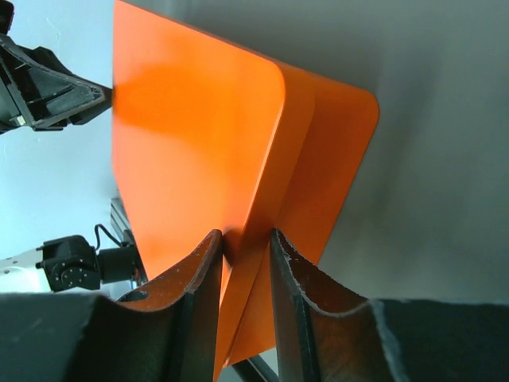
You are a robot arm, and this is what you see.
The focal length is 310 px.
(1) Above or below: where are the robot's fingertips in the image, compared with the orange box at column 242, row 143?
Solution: below
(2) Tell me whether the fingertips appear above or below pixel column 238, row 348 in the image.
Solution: above
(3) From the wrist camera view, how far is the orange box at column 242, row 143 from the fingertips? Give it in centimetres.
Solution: roughly 4.7 cm
